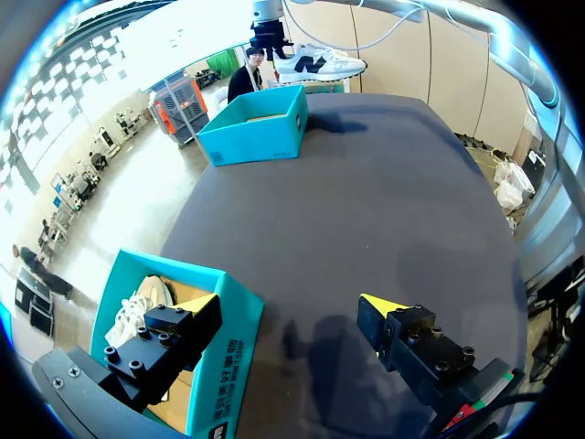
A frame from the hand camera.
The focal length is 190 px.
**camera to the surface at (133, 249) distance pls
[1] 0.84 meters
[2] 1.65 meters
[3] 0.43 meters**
[2] 1.65 meters

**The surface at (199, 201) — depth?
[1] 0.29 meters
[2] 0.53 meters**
[2] 0.53 meters

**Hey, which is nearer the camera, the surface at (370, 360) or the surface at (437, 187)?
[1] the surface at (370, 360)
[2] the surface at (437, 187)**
[1] the surface at (370, 360)

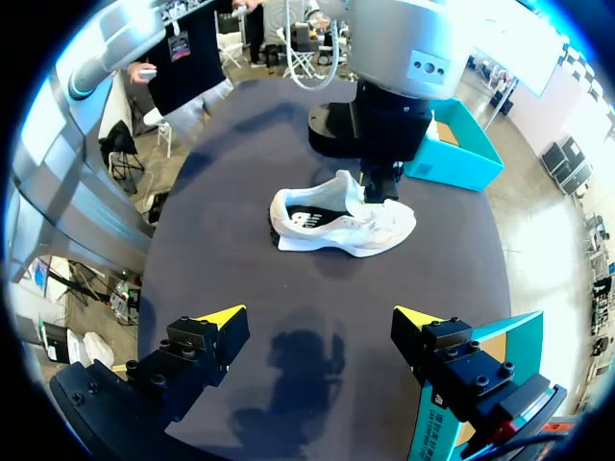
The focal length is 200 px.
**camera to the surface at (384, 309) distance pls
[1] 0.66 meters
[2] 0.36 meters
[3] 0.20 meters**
[2] 0.36 meters

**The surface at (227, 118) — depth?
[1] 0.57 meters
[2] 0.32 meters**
[1] 0.57 meters

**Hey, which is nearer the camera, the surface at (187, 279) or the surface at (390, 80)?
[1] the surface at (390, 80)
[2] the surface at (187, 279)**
[1] the surface at (390, 80)

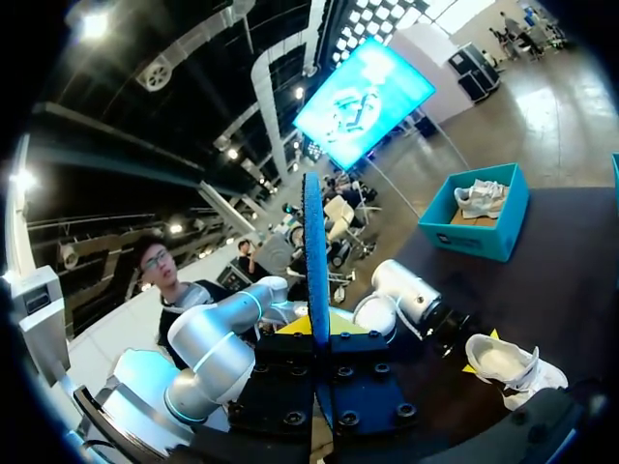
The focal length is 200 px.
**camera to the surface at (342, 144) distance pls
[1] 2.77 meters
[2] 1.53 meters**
[2] 1.53 meters

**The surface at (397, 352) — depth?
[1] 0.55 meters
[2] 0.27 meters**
[1] 0.55 meters

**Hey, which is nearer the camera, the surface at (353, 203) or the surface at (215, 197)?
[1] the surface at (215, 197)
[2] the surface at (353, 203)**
[2] the surface at (353, 203)

